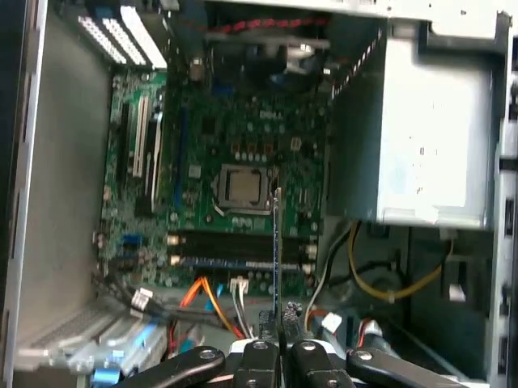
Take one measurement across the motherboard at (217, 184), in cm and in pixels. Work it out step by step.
Real size ≈ 24.3 cm
Opposite edges: (105, 173), (321, 196)
Size in pixels = √((321 − 105)² + (196 − 173)²) = 217 px
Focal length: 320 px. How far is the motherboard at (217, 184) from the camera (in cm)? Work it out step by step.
Distance = focal length × real size ÷ size in pixels = 320 × 24.3 ÷ 217 = 35.8 cm
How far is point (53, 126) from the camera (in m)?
0.267
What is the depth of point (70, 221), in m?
0.302
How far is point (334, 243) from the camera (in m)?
0.355
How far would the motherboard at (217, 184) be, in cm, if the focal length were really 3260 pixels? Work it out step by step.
Distance = focal length × real size ÷ size in pixels = 3260 × 24.3 ÷ 217 = 365.1 cm
